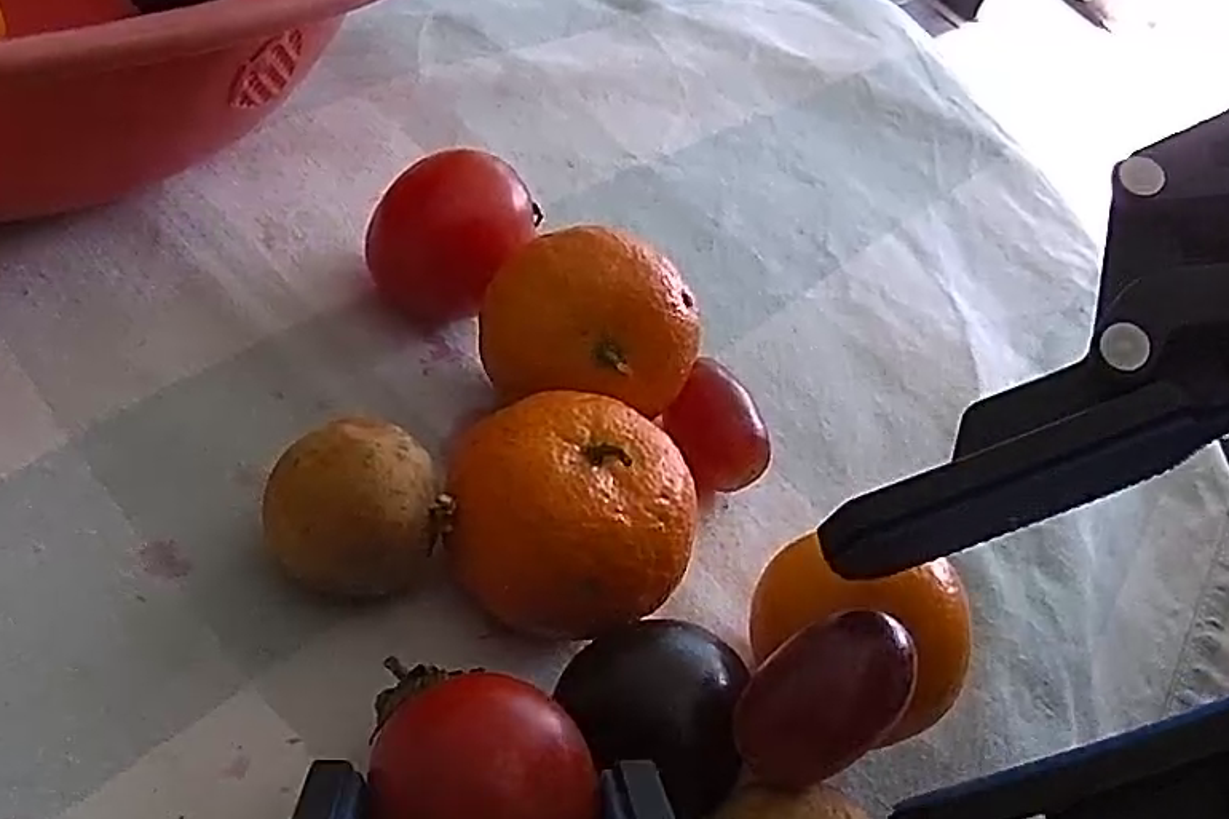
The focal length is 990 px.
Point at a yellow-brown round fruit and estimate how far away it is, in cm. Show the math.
Location: (353, 489)
Endpoints: (351, 417), (351, 597)
Apparent span = 597 - 417 = 180 px
Actual span ≈ 2.6 cm
Distance from the camera = focal length * actual span / apparent span = 990 * 2.6 / 180 = 14.3 cm
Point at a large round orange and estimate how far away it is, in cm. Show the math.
Location: (575, 503)
Endpoints: (573, 391), (573, 636)
Apparent span = 636 - 391 = 245 px
Actual span ≈ 3.6 cm
Distance from the camera = focal length * actual span / apparent span = 990 * 3.6 / 245 = 14.5 cm
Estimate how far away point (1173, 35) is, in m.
2.08
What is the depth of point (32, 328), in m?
0.17
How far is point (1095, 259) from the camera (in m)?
0.28
